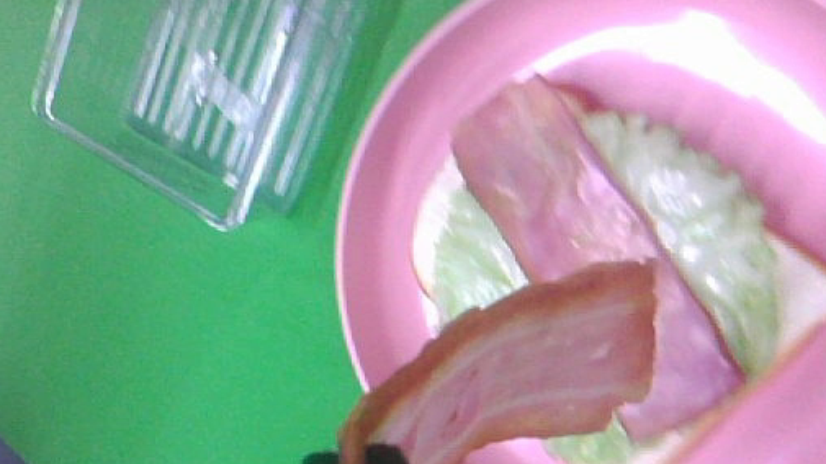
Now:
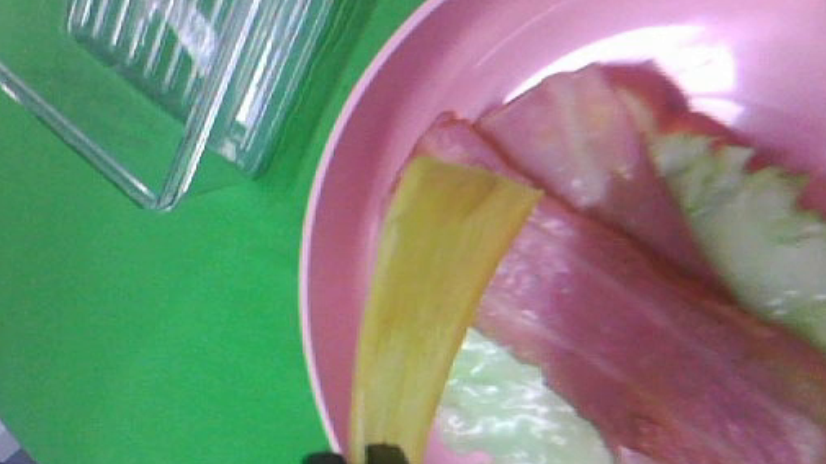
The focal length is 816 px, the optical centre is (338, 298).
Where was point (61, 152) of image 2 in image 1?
[114, 225]
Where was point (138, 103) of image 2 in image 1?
[185, 174]
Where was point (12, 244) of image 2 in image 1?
[64, 310]
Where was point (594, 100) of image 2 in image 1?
[539, 99]
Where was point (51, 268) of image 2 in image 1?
[101, 325]
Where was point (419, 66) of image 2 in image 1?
[415, 103]
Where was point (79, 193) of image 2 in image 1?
[129, 256]
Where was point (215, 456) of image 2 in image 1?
[255, 460]
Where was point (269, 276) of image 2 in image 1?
[298, 294]
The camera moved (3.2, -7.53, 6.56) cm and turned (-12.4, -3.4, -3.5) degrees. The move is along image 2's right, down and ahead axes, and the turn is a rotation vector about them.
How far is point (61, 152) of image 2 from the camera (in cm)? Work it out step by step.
Same point in image 1: (114, 225)
Lens distortion: small
Without the rotation = (114, 225) rotated by (12.4, 3.4, 3.5) degrees = (167, 30)
Shift in y = 30 - 152 = -122 px
Pixels from centre = 30 - 298 = -268 px
Depth = (focal length * move down - pixels from centre * move ahead) / shift = (816 * (-7.53) - (-268) * 6.56) / (-122) = (-6144.48 - (-1758.08)) / (-122) = -4386.4 / (-122) = 36.0 cm
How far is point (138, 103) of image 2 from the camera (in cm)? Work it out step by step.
Same point in image 1: (185, 174)
Lens distortion: small
Without the rotation = (185, 174) rotated by (12.4, 3.4, 3.5) degrees = (241, -22)
Shift in y = -22 - 103 = -125 px
Pixels from centre = -22 - 298 = -320 px
Depth = (focal length * move down - pixels from centre * move ahead) / shift = (816 * (-7.53) - (-320) * 6.56) / (-125) = (-6144.48 - (-2099.2)) / (-125) = -4045.28 / (-125) = 32.4 cm
